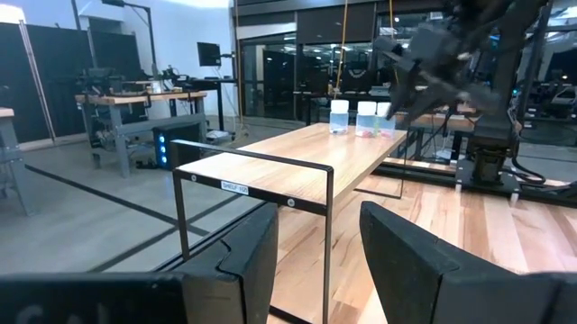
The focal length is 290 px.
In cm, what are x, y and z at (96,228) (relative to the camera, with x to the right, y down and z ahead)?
(-146.8, 47.5, 216.9)

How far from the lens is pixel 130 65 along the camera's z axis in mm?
4158

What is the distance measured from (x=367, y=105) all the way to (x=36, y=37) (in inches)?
189.19

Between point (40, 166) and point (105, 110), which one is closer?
point (105, 110)

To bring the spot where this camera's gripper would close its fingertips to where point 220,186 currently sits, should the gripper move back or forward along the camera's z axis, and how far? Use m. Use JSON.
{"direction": "forward", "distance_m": 0.209}

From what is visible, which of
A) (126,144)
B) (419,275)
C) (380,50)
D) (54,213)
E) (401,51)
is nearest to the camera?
(419,275)

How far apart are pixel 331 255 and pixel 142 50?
4.841 metres

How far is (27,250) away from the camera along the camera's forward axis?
190.3 centimetres

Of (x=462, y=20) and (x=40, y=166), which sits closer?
(x=462, y=20)

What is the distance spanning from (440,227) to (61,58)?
193.70 inches

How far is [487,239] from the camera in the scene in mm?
472

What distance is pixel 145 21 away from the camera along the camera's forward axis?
4.240m

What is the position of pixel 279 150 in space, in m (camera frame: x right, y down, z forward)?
(-0.017, -0.021, 0.433)

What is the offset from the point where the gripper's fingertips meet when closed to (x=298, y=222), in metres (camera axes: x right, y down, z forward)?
(0.003, 0.085, 0.417)

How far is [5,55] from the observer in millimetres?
3466

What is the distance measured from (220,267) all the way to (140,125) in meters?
3.687

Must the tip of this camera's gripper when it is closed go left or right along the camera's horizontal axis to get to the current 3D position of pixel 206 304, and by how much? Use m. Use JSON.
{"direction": "left", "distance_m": 0.022}

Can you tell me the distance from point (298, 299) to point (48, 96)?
4.836 m

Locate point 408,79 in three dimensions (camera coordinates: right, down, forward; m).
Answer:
(0.163, -0.119, 0.404)

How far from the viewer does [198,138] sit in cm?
369.9

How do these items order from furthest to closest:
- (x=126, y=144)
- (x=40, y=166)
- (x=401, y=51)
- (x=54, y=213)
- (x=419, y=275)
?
(x=40, y=166) → (x=126, y=144) → (x=54, y=213) → (x=401, y=51) → (x=419, y=275)

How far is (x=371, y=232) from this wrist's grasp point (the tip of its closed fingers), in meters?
0.023

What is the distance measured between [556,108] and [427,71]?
6.670 feet

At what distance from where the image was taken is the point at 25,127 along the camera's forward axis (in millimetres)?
3711

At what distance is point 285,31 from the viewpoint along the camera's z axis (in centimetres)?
457.6

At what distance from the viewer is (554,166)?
10.137 ft

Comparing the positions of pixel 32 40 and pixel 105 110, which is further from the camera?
pixel 32 40
